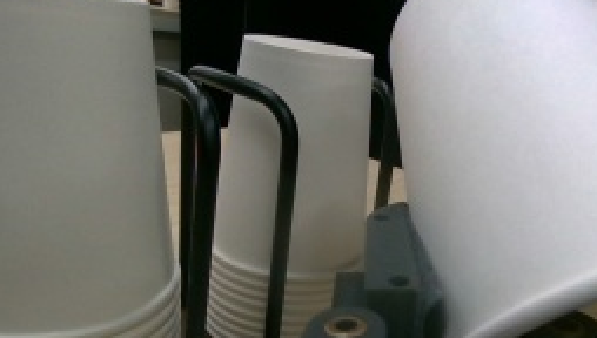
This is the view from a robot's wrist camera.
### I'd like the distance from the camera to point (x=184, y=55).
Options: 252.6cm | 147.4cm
147.4cm

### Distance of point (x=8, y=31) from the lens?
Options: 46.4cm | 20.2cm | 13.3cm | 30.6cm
13.3cm

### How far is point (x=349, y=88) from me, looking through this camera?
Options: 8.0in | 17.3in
8.0in

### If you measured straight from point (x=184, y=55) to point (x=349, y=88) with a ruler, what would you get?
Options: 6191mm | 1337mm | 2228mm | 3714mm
1337mm

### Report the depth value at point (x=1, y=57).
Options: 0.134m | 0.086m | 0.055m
0.134m

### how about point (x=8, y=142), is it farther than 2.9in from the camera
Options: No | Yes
Yes

